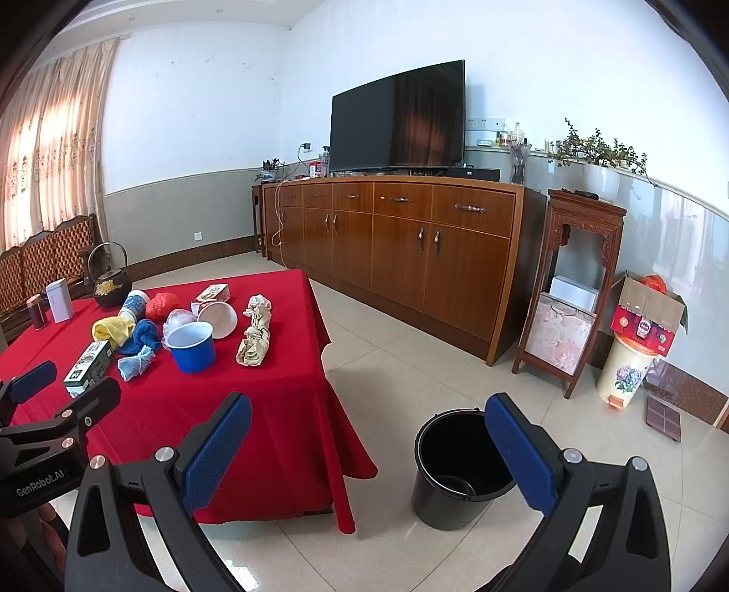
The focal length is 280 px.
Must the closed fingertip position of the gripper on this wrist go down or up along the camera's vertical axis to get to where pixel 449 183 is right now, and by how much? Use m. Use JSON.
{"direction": "up", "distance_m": 0.594}

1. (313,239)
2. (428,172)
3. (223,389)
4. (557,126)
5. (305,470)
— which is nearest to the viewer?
(223,389)

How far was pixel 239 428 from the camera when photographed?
99mm

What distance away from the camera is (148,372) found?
35.1 centimetres

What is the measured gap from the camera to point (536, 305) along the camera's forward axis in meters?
0.964

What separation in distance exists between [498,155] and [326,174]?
4.655 ft

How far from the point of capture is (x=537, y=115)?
0.951m

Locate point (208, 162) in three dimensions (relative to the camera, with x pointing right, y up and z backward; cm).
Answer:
(-166.1, 159.9, -225.2)

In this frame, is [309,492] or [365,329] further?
[365,329]

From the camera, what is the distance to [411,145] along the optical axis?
4.644 feet

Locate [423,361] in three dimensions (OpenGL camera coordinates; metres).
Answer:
(0.242, -0.202, -1.200)

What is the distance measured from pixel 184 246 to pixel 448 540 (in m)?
3.152

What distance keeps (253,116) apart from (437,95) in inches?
89.18

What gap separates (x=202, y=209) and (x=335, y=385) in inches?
99.39

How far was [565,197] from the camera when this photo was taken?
74.3cm

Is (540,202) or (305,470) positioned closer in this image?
(305,470)

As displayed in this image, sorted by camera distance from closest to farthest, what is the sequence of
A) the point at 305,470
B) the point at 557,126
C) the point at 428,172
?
1. the point at 305,470
2. the point at 557,126
3. the point at 428,172

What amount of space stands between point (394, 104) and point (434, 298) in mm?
1258

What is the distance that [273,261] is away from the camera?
8.474 ft

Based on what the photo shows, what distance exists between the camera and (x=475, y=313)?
1.158 metres

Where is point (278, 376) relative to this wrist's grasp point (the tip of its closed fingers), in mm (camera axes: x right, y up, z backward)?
(-127, -50, -242)

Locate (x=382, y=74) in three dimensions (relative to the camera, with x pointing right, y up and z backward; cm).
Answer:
(10.4, 177.4, -149.1)

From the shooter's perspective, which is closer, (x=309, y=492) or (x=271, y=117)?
(x=309, y=492)

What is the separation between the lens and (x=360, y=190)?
1.447 m

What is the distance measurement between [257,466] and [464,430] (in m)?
0.470

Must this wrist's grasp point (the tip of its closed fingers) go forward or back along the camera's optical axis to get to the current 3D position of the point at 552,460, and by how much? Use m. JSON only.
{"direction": "back", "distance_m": 0.065}

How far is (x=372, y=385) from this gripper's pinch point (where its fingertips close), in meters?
0.953
